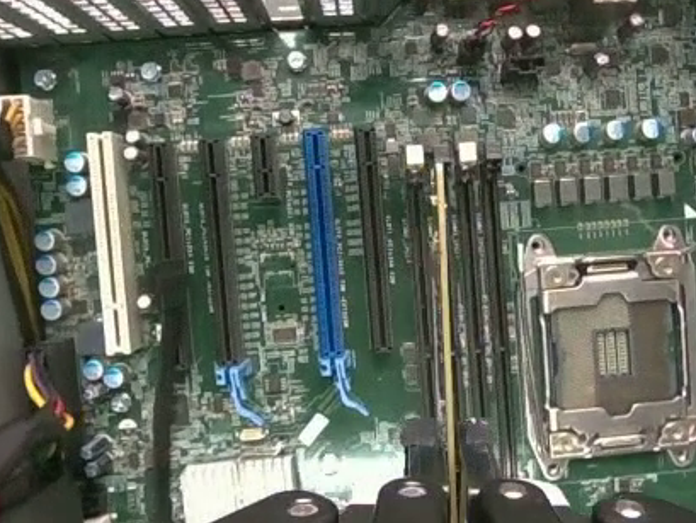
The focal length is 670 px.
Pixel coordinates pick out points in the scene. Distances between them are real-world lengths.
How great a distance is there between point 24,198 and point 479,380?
0.195 m

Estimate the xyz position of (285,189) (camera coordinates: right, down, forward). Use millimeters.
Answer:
(-25, -29, 276)

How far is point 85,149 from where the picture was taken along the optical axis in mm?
277

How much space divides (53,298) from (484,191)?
0.178 m

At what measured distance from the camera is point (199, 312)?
11.05 inches

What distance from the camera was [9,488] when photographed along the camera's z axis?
23.7 cm

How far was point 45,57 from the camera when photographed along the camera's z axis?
0.277m

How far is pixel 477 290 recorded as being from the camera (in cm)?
27.4

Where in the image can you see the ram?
(446, 312)

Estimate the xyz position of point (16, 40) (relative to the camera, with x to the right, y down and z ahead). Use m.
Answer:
(-0.128, -0.086, 0.266)

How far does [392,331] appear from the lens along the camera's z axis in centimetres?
27.8

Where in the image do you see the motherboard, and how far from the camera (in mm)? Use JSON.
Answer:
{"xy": [278, 329], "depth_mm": 279}

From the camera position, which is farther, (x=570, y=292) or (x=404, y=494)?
(x=570, y=292)

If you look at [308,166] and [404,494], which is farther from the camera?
[308,166]

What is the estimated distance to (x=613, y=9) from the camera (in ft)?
0.816

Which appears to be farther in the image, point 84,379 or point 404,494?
point 84,379

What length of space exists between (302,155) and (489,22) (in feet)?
0.296

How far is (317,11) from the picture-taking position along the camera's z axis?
0.830 feet

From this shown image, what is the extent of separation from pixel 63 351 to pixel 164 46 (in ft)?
0.418
